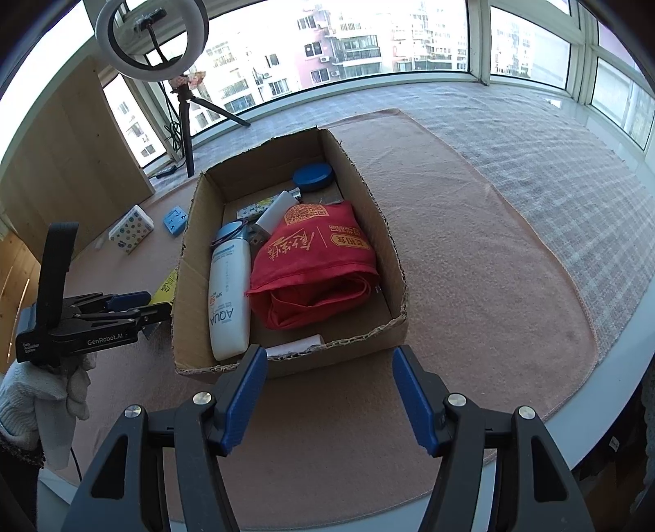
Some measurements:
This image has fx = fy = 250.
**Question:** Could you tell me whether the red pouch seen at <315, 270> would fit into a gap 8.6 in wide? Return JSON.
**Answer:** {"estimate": true}

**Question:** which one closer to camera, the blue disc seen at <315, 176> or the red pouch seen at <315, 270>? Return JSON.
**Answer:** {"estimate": "red pouch"}

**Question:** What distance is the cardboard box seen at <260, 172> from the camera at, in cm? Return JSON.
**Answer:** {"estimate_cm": 29.9}

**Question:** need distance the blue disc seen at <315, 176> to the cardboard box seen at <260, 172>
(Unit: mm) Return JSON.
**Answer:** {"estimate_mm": 77}

